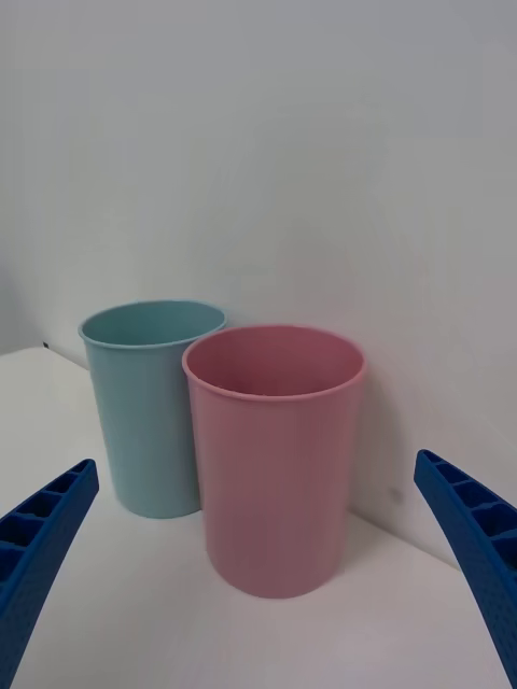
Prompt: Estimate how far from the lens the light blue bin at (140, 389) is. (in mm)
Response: Approx. 421 mm.

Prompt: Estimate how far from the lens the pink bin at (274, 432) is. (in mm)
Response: Approx. 321 mm.

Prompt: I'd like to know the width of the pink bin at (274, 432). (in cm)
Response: Approx. 13.7 cm.

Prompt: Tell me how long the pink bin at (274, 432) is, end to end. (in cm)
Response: Approx. 26.4 cm.

